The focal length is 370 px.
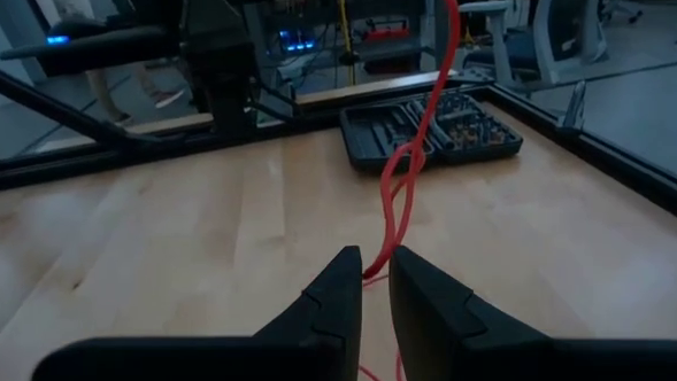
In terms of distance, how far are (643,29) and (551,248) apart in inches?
178.52

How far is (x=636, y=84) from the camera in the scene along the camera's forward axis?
8.403 ft

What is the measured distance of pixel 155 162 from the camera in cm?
51.1

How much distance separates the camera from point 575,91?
1.393 ft

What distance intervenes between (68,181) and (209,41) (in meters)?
0.27

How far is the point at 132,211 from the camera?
400mm

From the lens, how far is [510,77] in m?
1.74

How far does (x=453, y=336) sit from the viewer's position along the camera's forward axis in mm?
60

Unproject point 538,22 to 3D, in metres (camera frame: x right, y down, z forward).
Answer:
(0.847, -0.713, 1.579)

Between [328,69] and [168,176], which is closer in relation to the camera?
[168,176]

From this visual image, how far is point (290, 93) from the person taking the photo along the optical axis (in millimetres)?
633

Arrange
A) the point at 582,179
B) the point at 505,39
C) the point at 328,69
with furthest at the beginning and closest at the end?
1. the point at 328,69
2. the point at 505,39
3. the point at 582,179

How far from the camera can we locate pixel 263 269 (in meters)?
0.29

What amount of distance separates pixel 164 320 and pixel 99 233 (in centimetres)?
16.8

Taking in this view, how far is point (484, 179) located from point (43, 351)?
0.38 m

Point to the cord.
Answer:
[410, 162]

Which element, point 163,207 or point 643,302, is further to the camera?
point 163,207

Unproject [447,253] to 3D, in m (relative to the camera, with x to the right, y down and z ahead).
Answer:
(0.083, 0.048, 0.282)
